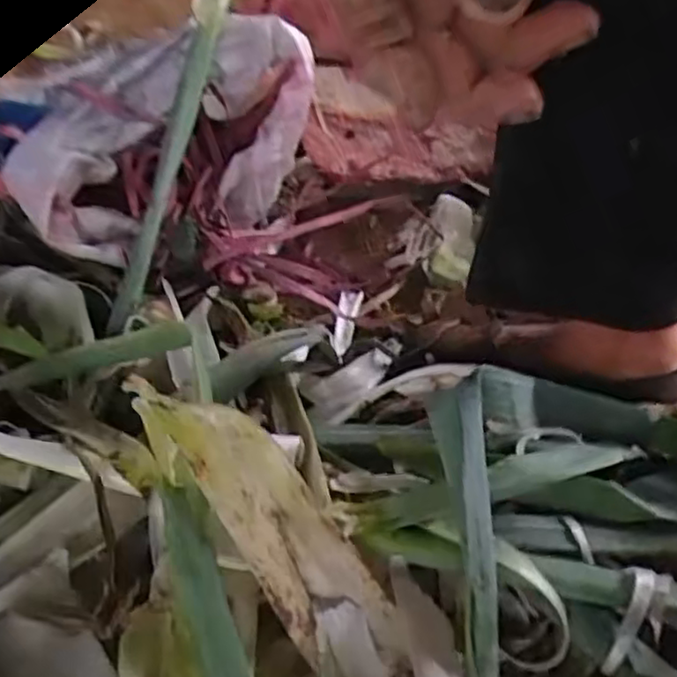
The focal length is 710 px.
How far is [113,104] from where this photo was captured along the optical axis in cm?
65.6

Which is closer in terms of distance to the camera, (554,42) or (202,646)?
(554,42)

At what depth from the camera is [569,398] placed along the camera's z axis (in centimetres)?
52.3

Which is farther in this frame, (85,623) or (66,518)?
(66,518)

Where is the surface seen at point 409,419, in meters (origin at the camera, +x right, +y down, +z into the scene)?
(0.058, 0.066, 0.579)

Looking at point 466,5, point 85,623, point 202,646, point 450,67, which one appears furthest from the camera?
point 85,623

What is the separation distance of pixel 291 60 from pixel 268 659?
536 millimetres

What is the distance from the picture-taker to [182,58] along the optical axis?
669mm

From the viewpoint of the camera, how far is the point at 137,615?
15.48 inches

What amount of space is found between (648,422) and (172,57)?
1.728 feet

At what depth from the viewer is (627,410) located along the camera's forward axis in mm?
519

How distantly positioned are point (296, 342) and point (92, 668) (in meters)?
0.273

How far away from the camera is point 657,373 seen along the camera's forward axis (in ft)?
1.795

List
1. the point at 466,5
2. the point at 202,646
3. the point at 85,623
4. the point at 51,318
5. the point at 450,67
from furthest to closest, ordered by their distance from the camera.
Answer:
the point at 51,318 > the point at 85,623 > the point at 202,646 > the point at 450,67 > the point at 466,5

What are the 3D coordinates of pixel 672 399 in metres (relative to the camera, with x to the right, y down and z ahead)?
(0.261, 0.048, 0.553)

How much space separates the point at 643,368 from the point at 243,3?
1.170m

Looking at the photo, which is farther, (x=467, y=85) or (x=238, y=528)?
(x=238, y=528)

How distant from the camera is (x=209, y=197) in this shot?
753mm

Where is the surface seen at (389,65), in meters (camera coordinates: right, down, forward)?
(0.014, -0.073, 0.188)

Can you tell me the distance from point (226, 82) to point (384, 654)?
53.7 centimetres

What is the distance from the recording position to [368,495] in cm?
49.2

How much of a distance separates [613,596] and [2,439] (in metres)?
0.397

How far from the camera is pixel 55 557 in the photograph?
43.8cm
